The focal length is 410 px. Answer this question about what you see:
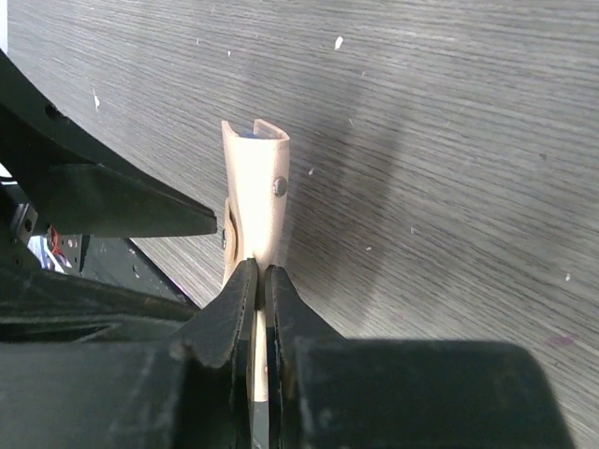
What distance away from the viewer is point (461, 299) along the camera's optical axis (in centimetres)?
16.6

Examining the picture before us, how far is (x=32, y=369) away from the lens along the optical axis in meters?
0.031

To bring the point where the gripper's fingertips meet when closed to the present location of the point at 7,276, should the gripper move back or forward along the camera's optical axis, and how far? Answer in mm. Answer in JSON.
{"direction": "back", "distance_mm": 40}

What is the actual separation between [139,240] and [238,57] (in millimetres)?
184

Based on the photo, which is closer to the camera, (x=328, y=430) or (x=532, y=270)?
(x=328, y=430)

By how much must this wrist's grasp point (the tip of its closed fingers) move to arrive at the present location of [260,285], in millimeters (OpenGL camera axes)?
(2, -2, 23)

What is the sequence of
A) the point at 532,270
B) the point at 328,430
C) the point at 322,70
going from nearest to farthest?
the point at 328,430, the point at 532,270, the point at 322,70

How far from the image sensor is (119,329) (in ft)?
0.416

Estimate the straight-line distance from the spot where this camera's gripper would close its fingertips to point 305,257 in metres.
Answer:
0.070

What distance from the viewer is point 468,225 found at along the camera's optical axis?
0.161m

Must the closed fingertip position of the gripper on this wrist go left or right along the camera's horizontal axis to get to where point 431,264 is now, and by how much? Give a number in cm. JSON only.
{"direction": "right", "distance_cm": 6.9}

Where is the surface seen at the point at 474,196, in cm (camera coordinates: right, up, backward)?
(6.6, 1.0, -15.8)

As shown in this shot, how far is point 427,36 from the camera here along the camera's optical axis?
163 millimetres

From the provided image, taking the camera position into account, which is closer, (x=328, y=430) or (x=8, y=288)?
(x=328, y=430)

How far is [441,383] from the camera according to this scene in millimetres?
33

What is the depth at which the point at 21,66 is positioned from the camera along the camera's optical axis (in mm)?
510

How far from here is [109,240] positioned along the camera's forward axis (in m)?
0.378

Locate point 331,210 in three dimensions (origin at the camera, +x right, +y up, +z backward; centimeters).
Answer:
(1.5, 0.7, -20.3)

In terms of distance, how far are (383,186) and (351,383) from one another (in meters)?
0.157

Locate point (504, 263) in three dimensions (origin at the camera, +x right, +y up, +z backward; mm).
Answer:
(75, -14, -154)

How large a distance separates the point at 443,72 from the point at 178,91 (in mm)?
186

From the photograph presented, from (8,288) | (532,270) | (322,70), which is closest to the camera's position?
(8,288)

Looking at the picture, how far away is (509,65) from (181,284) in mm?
248

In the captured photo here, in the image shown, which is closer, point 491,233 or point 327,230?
point 491,233

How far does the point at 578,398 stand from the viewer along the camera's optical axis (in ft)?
0.471

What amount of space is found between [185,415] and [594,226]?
0.473ft
